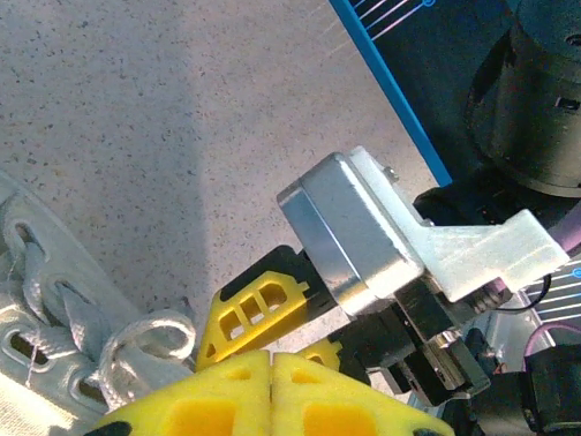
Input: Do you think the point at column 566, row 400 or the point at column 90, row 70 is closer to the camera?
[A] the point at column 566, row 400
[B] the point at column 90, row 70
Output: [B] the point at column 90, row 70
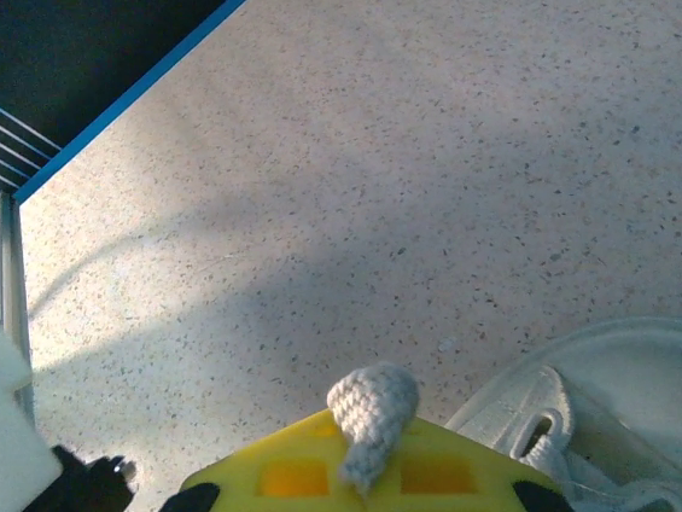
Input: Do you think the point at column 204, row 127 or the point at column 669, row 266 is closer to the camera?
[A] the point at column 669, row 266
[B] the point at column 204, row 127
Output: [A] the point at column 669, row 266
